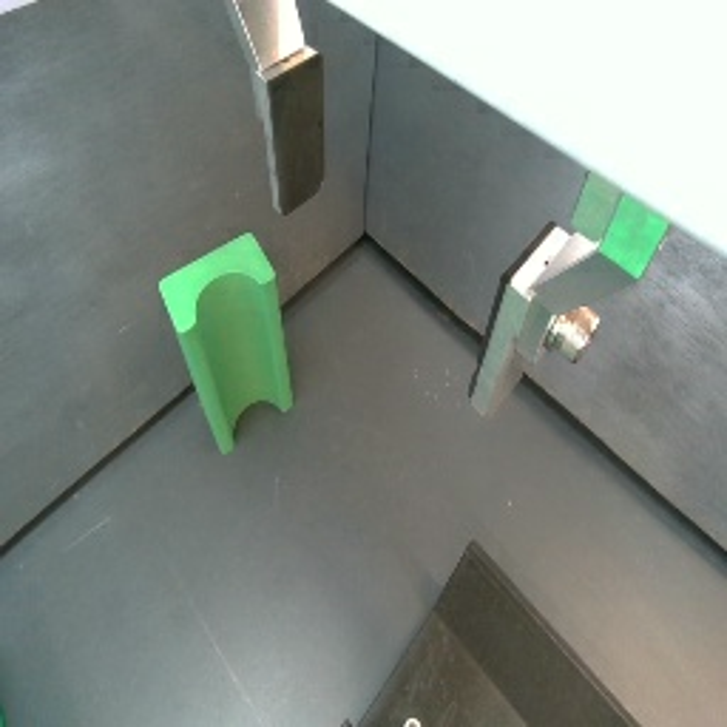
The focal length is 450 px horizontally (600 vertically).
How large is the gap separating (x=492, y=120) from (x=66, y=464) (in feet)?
1.197

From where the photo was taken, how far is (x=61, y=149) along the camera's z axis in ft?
0.935

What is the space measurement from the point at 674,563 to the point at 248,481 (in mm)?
279

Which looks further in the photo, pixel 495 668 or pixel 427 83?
pixel 427 83

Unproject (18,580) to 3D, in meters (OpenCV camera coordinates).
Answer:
(-0.210, 0.100, 0.275)

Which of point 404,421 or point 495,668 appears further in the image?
point 404,421

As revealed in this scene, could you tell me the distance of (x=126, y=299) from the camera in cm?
30.8

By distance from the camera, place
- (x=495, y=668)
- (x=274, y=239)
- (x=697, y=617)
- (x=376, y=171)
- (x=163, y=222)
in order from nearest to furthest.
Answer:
(x=495, y=668), (x=697, y=617), (x=163, y=222), (x=274, y=239), (x=376, y=171)

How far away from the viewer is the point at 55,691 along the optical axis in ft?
0.811

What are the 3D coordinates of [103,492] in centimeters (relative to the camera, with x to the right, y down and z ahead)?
(-17.2, 6.5, 30.2)

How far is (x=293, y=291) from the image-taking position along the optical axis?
1.221ft

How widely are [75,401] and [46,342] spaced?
0.033m

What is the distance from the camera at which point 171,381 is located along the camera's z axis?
32.5 centimetres

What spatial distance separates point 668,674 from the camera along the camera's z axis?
250mm

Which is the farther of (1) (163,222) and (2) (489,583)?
(1) (163,222)

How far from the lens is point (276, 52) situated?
0.121 meters

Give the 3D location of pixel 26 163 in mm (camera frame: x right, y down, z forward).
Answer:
(-206, -96, 276)

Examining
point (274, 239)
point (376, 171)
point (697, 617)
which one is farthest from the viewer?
point (376, 171)

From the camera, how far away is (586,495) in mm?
300

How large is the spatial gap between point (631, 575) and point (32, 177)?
421mm

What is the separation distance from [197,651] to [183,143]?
25.8 centimetres

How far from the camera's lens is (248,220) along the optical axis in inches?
13.80

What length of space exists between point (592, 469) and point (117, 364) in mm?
334
